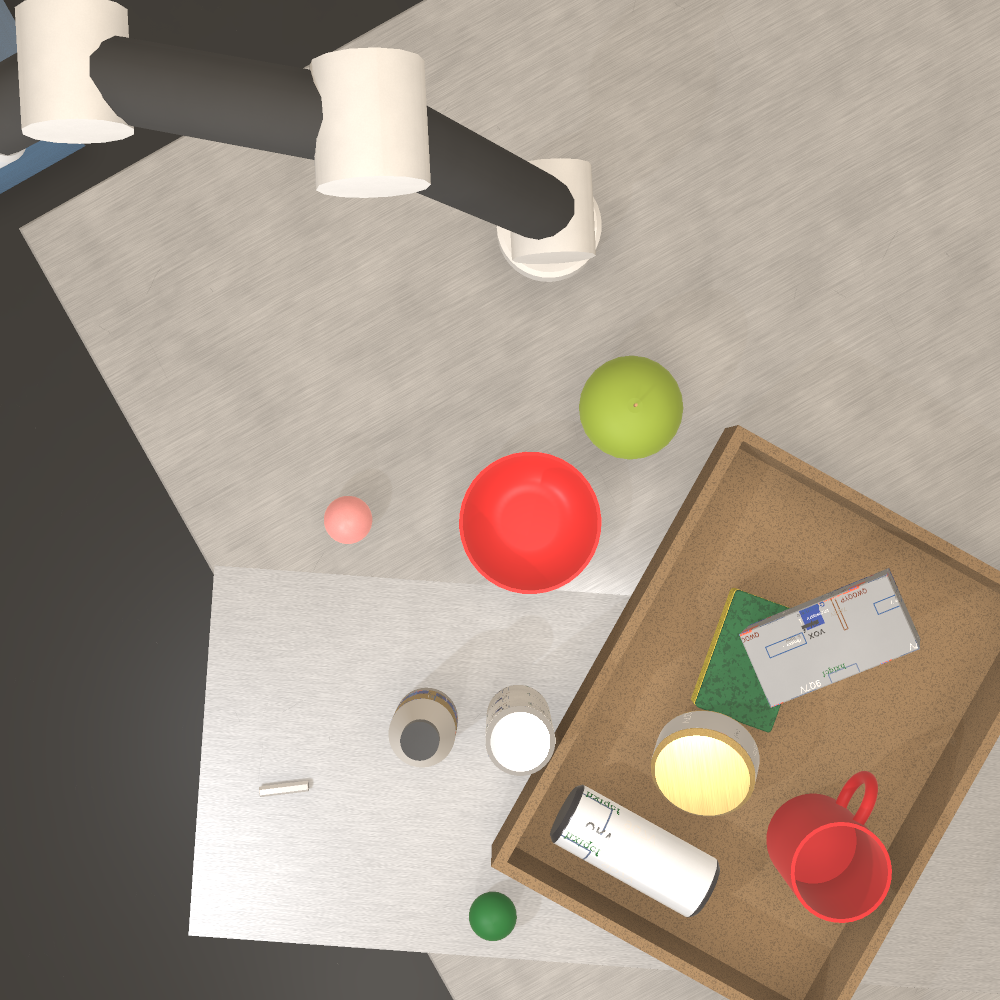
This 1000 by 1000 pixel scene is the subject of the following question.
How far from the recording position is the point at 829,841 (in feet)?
4.35

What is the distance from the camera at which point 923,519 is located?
4.366 ft

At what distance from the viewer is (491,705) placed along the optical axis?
1.29 metres

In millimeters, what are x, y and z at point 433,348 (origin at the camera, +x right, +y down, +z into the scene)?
(-56, -127, 1329)

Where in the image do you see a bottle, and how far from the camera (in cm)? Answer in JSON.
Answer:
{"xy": [423, 727], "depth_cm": 121.8}

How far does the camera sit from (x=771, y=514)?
132.7cm

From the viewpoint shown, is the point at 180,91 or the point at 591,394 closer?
the point at 180,91

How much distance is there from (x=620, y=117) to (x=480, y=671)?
47.7 cm

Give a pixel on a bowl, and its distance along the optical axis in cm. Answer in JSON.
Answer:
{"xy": [530, 522], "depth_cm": 132.7}

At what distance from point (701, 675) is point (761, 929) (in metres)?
0.22

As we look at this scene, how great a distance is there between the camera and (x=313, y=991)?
2063mm

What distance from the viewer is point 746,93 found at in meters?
1.33

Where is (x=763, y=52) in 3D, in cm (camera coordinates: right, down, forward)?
(22.0, -37.3, 132.6)

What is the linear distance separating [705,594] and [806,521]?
104mm

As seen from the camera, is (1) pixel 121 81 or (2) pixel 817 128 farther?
(2) pixel 817 128

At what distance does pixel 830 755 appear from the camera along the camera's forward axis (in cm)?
133.0

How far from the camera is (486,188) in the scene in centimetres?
103.4

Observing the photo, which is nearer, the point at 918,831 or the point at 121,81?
the point at 121,81

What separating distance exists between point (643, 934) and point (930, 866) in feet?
0.84
